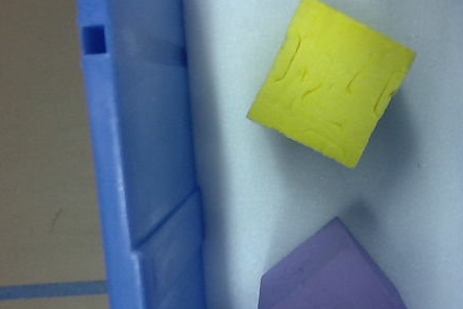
Query: From which side should air be blown at the yellow foam block @ x=334, y=79 to move it away from the photo's middle, right or left?
Result: Left
Query: Would tapping the yellow foam block @ x=334, y=79 from the right move it closer to the middle of the image?
Result: Yes
